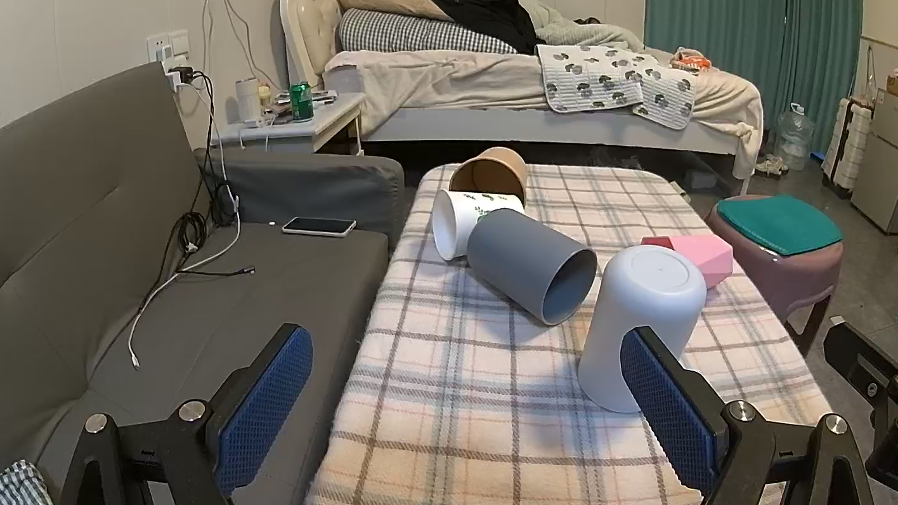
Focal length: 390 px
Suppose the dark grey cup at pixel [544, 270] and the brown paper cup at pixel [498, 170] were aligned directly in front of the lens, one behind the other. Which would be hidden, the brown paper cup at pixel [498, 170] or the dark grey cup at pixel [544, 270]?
The brown paper cup
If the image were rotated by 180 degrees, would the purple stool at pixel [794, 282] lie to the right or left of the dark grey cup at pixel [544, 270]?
Left
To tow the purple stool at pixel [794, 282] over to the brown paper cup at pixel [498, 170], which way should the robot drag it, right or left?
Left
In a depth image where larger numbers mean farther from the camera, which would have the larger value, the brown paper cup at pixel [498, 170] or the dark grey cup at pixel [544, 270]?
The brown paper cup
